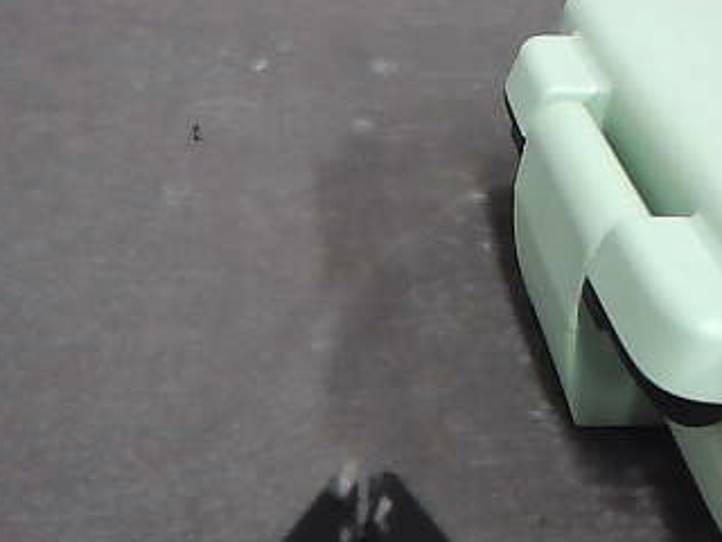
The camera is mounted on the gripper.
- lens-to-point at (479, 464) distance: 30 cm
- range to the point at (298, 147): 45 cm
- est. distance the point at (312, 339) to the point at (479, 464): 7 cm
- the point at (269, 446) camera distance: 30 cm
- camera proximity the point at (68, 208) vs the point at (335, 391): The point at (335, 391)
